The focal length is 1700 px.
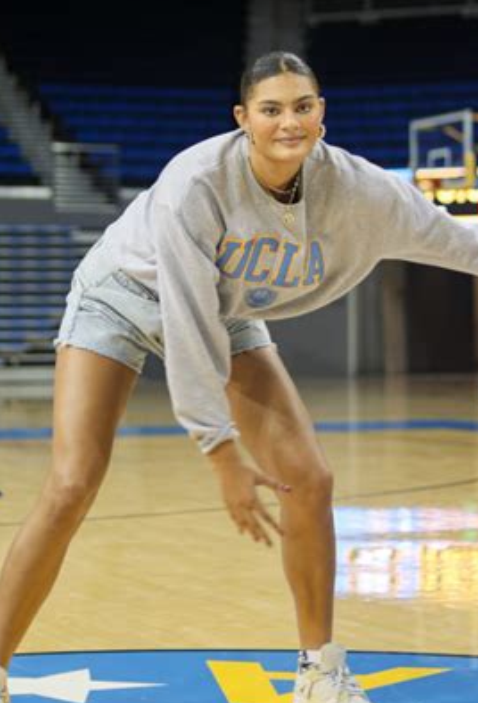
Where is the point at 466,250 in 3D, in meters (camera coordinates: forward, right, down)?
(3.92, 0.53, -0.23)

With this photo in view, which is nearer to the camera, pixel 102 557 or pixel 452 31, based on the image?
pixel 102 557

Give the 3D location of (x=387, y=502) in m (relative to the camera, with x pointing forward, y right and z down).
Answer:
(8.69, 0.76, 0.77)

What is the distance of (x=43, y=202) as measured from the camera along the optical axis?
907 inches

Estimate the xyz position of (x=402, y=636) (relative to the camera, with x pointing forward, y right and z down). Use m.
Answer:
(5.10, 0.49, 0.85)

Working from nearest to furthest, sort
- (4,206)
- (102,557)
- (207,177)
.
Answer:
1. (207,177)
2. (102,557)
3. (4,206)

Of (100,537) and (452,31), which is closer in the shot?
(100,537)

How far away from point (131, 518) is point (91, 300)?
4.25 m

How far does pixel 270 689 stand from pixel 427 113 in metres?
21.2

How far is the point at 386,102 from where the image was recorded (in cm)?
2534

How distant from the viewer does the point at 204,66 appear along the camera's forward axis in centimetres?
2654

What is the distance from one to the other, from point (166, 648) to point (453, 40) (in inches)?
878

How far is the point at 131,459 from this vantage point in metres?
11.2

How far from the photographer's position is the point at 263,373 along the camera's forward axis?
409 cm

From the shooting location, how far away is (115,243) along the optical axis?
13.0ft

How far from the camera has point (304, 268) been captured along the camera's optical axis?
3809 mm

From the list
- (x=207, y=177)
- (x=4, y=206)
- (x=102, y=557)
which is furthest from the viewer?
(x=4, y=206)

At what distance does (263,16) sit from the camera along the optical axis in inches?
1060

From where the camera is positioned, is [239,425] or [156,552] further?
[156,552]

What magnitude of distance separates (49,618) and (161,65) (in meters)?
21.7

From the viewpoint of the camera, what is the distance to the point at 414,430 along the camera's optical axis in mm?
13713

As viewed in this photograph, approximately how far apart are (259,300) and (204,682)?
112 cm

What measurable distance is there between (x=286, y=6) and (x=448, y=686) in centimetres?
2331
